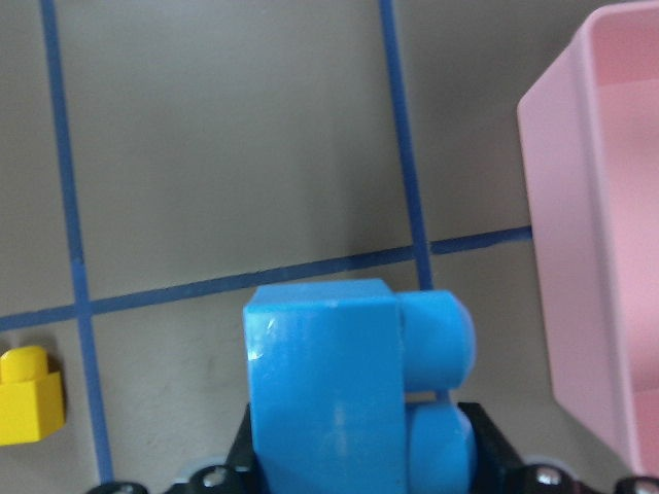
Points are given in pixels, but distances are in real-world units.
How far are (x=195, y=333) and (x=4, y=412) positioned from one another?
0.12m

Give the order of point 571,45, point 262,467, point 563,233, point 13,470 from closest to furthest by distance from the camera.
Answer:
point 262,467 → point 571,45 → point 563,233 → point 13,470

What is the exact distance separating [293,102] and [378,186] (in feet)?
0.28

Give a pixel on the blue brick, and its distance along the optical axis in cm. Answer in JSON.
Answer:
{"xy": [350, 391], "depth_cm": 12.5}

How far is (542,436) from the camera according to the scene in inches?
13.51

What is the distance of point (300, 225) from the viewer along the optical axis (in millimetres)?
341

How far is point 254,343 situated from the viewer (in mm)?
125

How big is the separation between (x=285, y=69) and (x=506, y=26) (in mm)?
164

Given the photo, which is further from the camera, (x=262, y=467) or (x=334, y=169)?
(x=334, y=169)

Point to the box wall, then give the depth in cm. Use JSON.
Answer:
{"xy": [577, 268], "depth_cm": 28.0}

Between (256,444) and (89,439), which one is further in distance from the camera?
(89,439)

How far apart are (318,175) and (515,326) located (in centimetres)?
17.9

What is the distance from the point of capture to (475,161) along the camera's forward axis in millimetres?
346

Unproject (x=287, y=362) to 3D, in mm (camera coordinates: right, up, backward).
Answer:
(-12, -30, -125)

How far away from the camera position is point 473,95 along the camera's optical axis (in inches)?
13.65

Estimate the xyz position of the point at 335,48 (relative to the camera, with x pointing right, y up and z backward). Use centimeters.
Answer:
(0.2, 14.5, -34.5)

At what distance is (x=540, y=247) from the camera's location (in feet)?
1.09

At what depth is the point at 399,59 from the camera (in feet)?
1.14

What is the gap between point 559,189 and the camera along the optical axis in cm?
29.1
